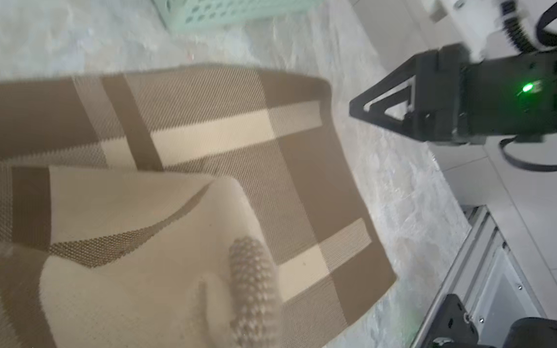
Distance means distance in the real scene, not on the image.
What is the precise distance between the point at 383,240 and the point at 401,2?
41.5cm

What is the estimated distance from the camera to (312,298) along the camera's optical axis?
34.0 centimetres

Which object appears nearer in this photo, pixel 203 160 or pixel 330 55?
pixel 203 160

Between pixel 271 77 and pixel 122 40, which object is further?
pixel 271 77

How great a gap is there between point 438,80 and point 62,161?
0.308 m

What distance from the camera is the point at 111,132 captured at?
10.31 inches

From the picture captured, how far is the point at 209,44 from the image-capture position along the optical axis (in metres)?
0.345

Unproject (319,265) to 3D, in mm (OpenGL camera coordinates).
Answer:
(41, -92, -357)

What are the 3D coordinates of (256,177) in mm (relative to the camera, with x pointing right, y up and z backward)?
(-24, -3, -337)

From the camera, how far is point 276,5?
382mm

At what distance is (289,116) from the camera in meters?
0.388

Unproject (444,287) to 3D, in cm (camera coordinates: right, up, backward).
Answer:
(23.0, -15.0, -48.4)

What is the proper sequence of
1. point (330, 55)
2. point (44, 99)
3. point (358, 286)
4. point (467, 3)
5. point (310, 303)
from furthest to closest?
point (330, 55), point (358, 286), point (310, 303), point (467, 3), point (44, 99)

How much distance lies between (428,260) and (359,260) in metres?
0.143

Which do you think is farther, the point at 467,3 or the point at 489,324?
the point at 489,324

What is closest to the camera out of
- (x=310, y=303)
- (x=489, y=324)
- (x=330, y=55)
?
(x=310, y=303)

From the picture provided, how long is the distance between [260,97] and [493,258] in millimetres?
487

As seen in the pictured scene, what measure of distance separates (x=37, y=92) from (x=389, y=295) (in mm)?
414

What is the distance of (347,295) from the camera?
0.371m

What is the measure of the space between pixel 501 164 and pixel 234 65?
508 mm

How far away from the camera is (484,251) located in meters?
0.573

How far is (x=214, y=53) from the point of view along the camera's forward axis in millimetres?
346

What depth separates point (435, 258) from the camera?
492mm
